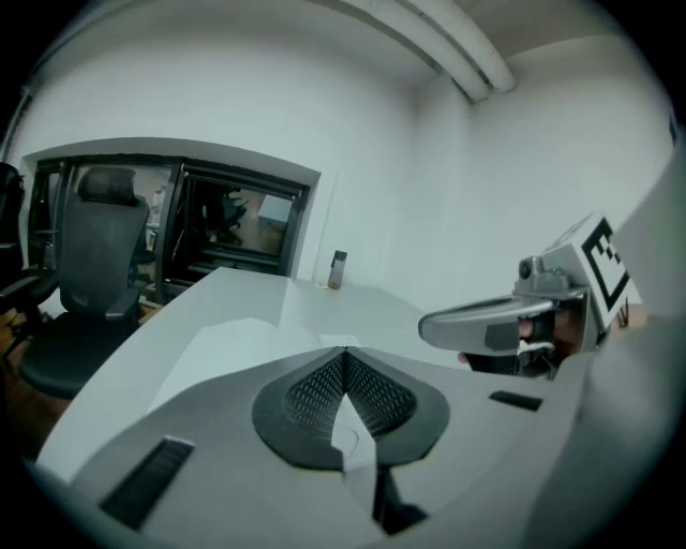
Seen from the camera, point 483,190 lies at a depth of 59.9 centimetres.
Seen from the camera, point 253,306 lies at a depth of 41.8 centimetres.
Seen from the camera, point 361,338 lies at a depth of 38.4 centimetres.
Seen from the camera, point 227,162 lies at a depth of 77.0 centimetres.
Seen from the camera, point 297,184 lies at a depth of 101.2 centimetres.
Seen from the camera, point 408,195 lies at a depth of 101.9 centimetres.
